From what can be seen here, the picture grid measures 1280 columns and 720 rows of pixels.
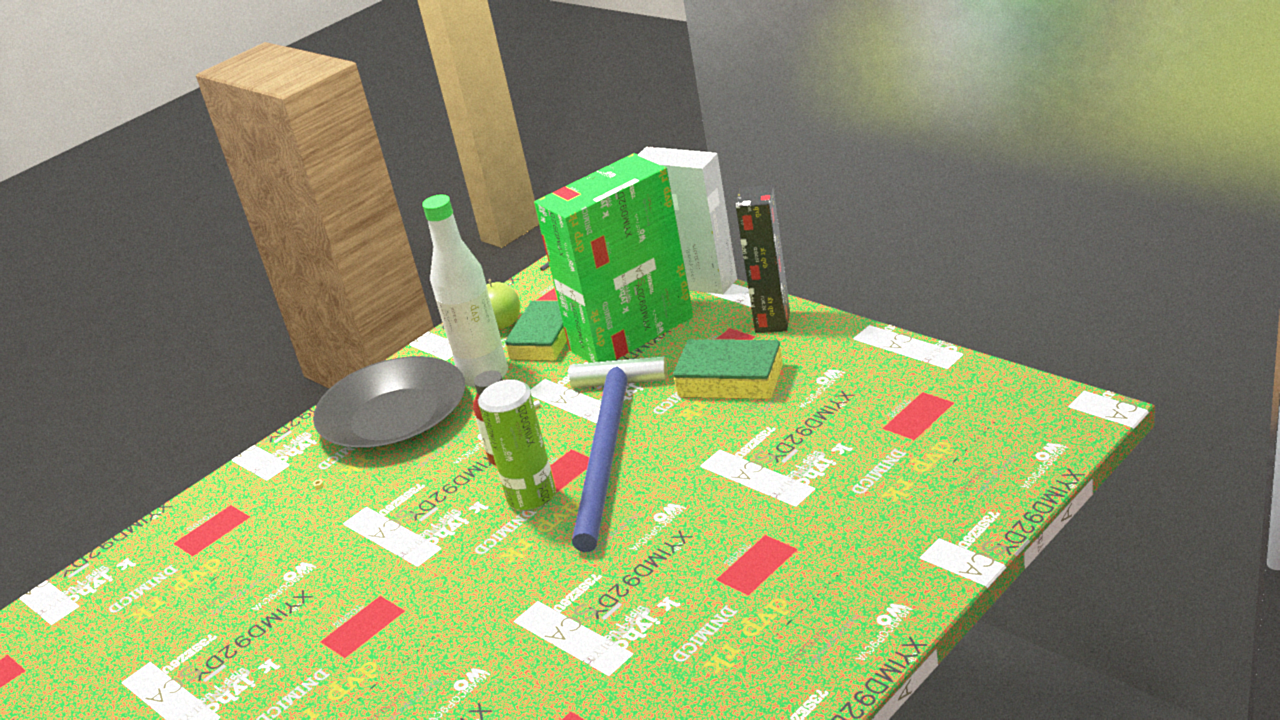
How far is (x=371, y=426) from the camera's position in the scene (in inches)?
65.92

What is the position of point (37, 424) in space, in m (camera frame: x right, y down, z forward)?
(-1.365, 0.146, 3.291)

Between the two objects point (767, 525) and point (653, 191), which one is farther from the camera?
point (653, 191)

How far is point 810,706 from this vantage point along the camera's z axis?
1213 millimetres

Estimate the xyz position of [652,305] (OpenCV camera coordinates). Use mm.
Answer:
(15, -64, 1713)

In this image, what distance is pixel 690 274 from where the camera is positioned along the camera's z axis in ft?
5.900

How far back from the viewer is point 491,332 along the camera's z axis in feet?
5.541

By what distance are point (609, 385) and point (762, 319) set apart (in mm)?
205

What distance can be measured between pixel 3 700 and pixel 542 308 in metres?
0.739

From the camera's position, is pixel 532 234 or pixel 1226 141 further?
pixel 532 234

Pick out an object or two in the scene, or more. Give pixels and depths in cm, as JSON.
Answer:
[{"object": "can", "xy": [517, 445], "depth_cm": 144.9}]

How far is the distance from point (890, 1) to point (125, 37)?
362.7 cm

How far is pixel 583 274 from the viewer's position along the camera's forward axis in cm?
163.3

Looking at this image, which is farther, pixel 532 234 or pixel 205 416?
pixel 532 234

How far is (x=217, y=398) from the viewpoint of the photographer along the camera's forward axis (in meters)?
3.250

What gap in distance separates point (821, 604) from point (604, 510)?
0.269m

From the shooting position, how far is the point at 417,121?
4402 millimetres

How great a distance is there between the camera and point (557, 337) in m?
1.736
